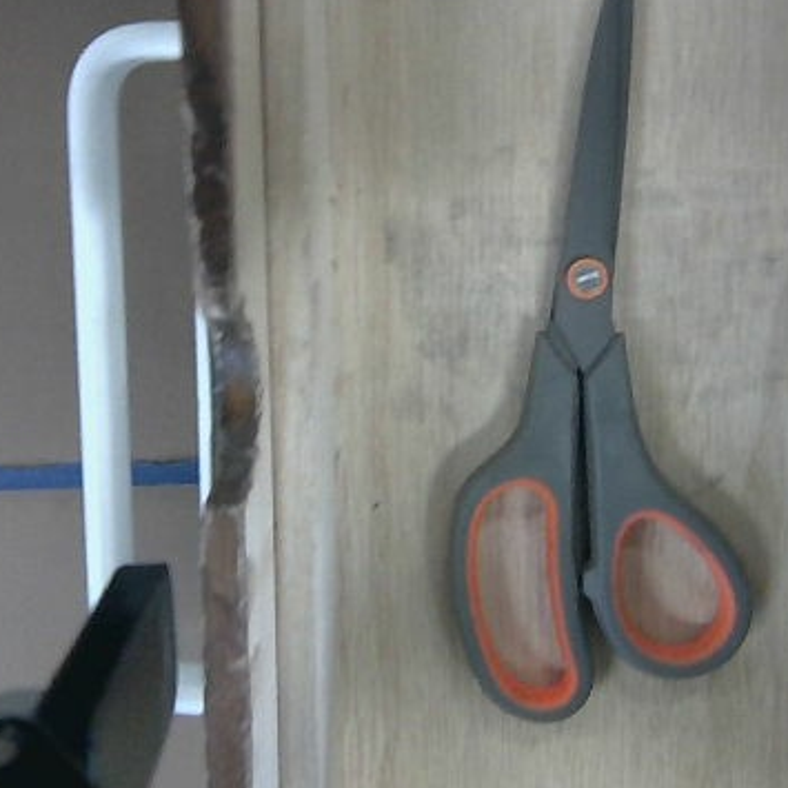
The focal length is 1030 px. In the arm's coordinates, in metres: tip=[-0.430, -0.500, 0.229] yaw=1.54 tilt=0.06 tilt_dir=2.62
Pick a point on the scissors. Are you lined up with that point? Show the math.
Scissors: pixel (567, 522)
Spot straight below the gripper: (435, 490)
Gap right in the picture ≈ 0.033 m
Gap up in the picture ≈ -0.007 m
Picture right, in the arm's axes = (cos(yaw), sin(yaw)) = (cos(1.54), sin(1.54)) = (0.031, 1.000)
Picture up, in the arm's axes = (-sin(yaw), cos(yaw)) = (-1.000, 0.031)
Move = gap right · picture right + gap up · picture up = 0.033 · (0.031, 1.000) + (-0.007) · (-1.000, 0.031) = (0.008, 0.033) m
Goal = tip + move = (-0.430, -0.500) + (0.008, 0.033) = (-0.422, -0.467) m
Distance to move = √(0.008² + 0.033²) = 0.034 m
Lined up (within 0.02 m)? 0.034 ≥ 0.02, so no
